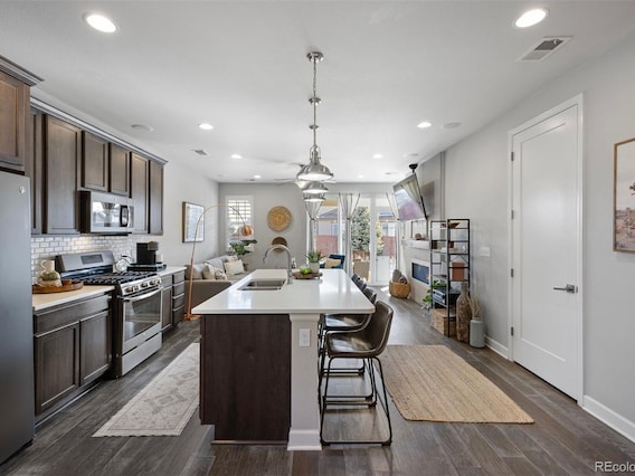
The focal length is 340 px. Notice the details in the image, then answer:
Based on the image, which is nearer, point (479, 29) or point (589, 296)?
point (479, 29)

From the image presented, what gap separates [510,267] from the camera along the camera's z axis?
3.74 m

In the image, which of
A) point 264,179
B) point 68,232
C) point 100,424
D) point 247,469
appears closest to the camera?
point 247,469

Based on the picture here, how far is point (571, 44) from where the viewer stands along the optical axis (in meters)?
2.39

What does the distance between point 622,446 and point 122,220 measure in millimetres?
4860

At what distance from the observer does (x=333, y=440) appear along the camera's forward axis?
88.6 inches

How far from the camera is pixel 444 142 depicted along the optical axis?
4.98 metres

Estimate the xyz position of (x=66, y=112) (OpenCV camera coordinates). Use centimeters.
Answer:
(-252, -126, 333)

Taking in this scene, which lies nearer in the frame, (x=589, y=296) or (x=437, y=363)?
(x=589, y=296)

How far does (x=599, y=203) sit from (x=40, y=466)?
4.12m

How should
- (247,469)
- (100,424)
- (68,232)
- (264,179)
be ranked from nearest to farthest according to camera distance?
1. (247,469)
2. (100,424)
3. (68,232)
4. (264,179)

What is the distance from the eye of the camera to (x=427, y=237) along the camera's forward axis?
6.40 meters

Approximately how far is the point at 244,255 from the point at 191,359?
4708 millimetres

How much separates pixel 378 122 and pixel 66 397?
13.1 feet

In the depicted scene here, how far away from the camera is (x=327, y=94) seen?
10.4ft

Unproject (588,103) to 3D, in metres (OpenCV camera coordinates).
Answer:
(2.11, -1.05, 2.68)

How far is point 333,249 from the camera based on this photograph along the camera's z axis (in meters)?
8.66

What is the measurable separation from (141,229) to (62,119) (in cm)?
176

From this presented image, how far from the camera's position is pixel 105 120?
3.74 metres

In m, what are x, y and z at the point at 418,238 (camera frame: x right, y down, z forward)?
(1.97, 0.01, 6.65)

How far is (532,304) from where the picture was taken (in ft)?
11.1

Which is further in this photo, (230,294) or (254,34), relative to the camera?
(230,294)

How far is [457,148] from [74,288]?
16.6 feet
